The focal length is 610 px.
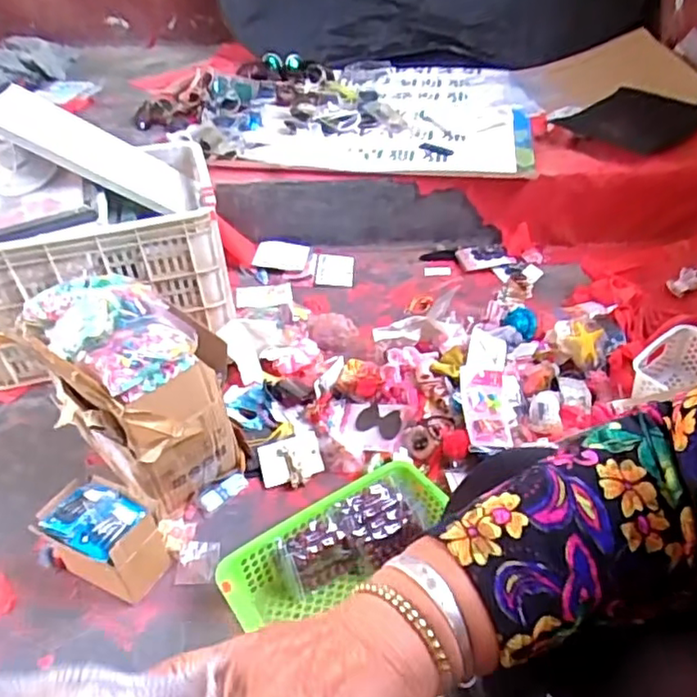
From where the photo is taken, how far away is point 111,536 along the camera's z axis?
32.04 inches

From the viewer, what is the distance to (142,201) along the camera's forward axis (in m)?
1.199

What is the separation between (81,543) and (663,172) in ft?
4.743

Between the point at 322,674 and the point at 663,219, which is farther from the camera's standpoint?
the point at 663,219

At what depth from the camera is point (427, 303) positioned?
139.8 cm

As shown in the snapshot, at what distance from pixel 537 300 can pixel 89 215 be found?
94.1 centimetres

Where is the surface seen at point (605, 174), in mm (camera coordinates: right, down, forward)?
(607, -410, 1448)

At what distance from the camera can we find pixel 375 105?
6.009 feet

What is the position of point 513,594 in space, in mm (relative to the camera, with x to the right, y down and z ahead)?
(76, 114, 277)

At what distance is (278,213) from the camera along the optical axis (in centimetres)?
156.9

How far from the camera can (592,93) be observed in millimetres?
1900

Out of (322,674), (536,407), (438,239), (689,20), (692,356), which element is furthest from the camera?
(689,20)

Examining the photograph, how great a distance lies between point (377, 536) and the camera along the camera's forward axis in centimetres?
85.8

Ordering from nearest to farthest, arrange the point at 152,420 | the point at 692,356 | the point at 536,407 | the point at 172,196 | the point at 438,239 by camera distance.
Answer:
the point at 152,420
the point at 536,407
the point at 692,356
the point at 172,196
the point at 438,239

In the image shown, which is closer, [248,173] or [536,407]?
[536,407]

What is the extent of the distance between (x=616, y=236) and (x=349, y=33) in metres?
1.252

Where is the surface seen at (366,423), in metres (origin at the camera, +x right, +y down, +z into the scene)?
(0.032, 0.132, 1.080)

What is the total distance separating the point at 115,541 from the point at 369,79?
174.1 centimetres

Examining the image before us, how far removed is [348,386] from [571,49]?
1.579 m

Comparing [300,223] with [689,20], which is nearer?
[300,223]

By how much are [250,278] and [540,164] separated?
2.490 feet

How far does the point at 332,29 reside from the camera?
2.202m

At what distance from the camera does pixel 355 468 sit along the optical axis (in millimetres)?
1026
